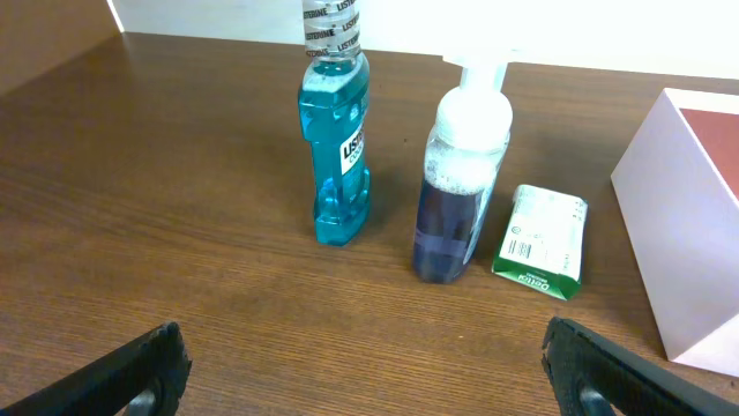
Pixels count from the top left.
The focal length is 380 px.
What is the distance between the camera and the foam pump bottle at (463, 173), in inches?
About 8.1 in
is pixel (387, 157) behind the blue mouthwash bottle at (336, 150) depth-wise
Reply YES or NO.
YES
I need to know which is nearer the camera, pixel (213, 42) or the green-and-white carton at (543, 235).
The green-and-white carton at (543, 235)
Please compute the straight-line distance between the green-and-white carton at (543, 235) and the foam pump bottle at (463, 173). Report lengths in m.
About 0.106 m
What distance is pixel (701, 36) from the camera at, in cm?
About 49.7 cm
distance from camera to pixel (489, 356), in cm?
About 23.5 cm
